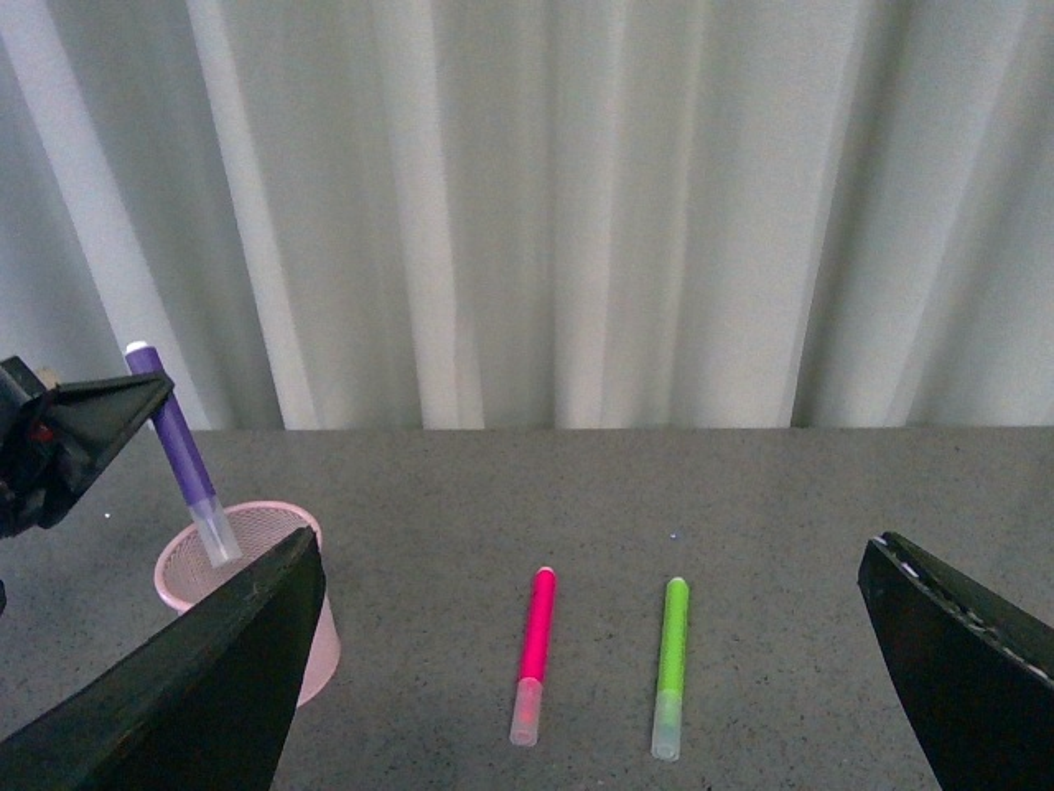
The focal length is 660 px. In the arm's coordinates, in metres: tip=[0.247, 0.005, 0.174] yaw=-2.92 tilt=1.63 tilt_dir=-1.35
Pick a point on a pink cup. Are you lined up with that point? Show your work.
Pink cup: at (185, 575)
Where the gripper would land, going straight down: below the picture
Error right in the picture: about -0.211 m
Error up in the picture: about 0.210 m
Picture right, in the arm's axes = (cos(yaw), sin(yaw)) = (cos(-2.92), sin(-2.92)) = (-0.976, -0.220)
Picture up, in the arm's axes = (-sin(yaw), cos(yaw)) = (0.220, -0.976)
Move = error right * picture right + error up * picture up = -0.211 * (-0.976, -0.220) + 0.210 * (0.220, -0.976) = (0.252, -0.159) m
New position = tip + move = (0.247, 0.005) + (0.252, -0.159) = (0.499, -0.154) m
Length of the move = sqrt(0.252^2 + (-0.159)^2) = 0.298 m
Lined up (within 0.02 m)? 0.298 >= 0.02, so no
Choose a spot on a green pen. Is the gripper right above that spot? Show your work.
Green pen: at (676, 622)
Where the gripper would land, going straight down: below the picture
Error right in the picture: about 0.082 m
Error up in the picture: about 0.243 m
Picture right, in the arm's axes = (cos(yaw), sin(yaw)) = (cos(-2.92), sin(-2.92)) = (-0.976, -0.220)
Picture up, in the arm's axes = (-sin(yaw), cos(yaw)) = (0.220, -0.976)
Move = error right * picture right + error up * picture up = 0.082 * (-0.976, -0.220) + 0.243 * (0.220, -0.976) = (-0.027, -0.255) m
New position = tip + move = (0.247, 0.005) + (-0.027, -0.255) = (0.220, -0.250) m
Length of the move = sqrt((-0.027)^2 + (-0.255)^2) = 0.256 m
Lined up (within 0.02 m)? 0.256 >= 0.02, so no
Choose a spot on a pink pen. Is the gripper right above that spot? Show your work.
Pink pen: at (536, 641)
Where the gripper would land, going straight down: below the picture
Error right in the picture: about -0.010 m
Error up in the picture: about 0.227 m
Picture right, in the arm's axes = (cos(yaw), sin(yaw)) = (cos(-2.92), sin(-2.92)) = (-0.976, -0.220)
Picture up, in the arm's axes = (-sin(yaw), cos(yaw)) = (0.220, -0.976)
Move = error right * picture right + error up * picture up = -0.010 * (-0.976, -0.220) + 0.227 * (0.220, -0.976) = (0.060, -0.219) m
New position = tip + move = (0.247, 0.005) + (0.060, -0.219) = (0.307, -0.214) m
Length of the move = sqrt(0.060^2 + (-0.219)^2) = 0.227 m
Lined up (within 0.02 m)? 0.227 >= 0.02, so no
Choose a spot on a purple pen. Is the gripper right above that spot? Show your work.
Purple pen: at (140, 355)
Where the gripper would land, going straight down: below the picture
Error right in the picture: about -0.204 m
Error up in the picture: about 0.222 m
Picture right, in the arm's axes = (cos(yaw), sin(yaw)) = (cos(-2.92), sin(-2.92)) = (-0.976, -0.220)
Picture up, in the arm's axes = (-sin(yaw), cos(yaw)) = (0.220, -0.976)
Move = error right * picture right + error up * picture up = -0.204 * (-0.976, -0.220) + 0.222 * (0.220, -0.976) = (0.248, -0.172) m
New position = tip + move = (0.247, 0.005) + (0.248, -0.172) = (0.495, -0.167) m
Length of the move = sqrt(0.248^2 + (-0.172)^2) = 0.302 m
Lined up (within 0.02 m)? 0.302 >= 0.02, so no
